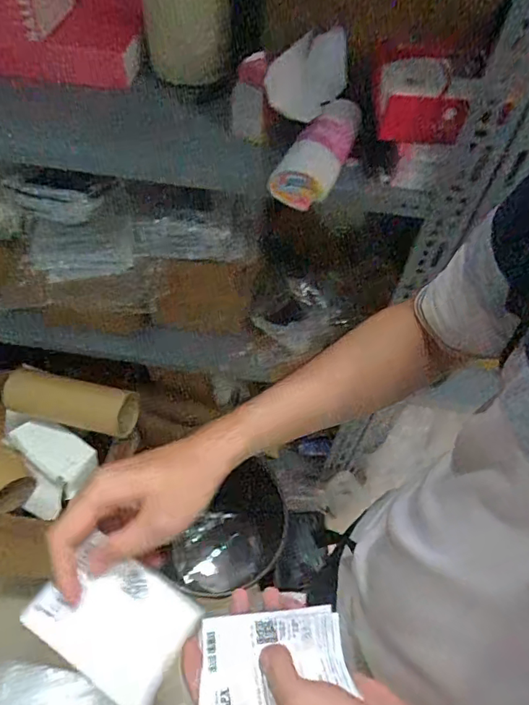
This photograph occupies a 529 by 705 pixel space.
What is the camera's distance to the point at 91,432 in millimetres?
1003

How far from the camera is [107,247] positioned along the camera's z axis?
87.6 centimetres

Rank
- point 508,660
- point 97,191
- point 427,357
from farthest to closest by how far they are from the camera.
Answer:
point 97,191, point 427,357, point 508,660

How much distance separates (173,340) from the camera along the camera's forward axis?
1.068m

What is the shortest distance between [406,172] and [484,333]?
0.322m

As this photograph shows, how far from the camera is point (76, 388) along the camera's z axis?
1.006 m

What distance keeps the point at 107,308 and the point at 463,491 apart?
779 millimetres

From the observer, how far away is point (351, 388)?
0.450 m

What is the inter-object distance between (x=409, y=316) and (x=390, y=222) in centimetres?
26.6

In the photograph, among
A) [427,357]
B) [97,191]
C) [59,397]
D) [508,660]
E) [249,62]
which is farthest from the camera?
[59,397]

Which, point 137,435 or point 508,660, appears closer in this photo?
point 508,660

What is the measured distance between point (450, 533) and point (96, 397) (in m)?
0.801

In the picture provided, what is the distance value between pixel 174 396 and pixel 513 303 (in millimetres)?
828

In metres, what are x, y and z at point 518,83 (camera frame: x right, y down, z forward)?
(0.265, -0.281, 0.519)

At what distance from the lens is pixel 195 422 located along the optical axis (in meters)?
1.115

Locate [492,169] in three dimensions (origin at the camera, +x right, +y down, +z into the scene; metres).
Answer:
(0.276, -0.222, 0.601)

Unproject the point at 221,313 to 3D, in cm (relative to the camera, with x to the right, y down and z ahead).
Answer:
(-9.2, -8.3, 106.9)

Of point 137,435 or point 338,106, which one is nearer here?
point 338,106

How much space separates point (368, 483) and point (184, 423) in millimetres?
593

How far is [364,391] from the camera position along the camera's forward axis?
45.4 centimetres

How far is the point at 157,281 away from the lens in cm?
97.3

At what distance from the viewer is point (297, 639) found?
0.395m

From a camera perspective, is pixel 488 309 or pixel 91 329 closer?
pixel 488 309
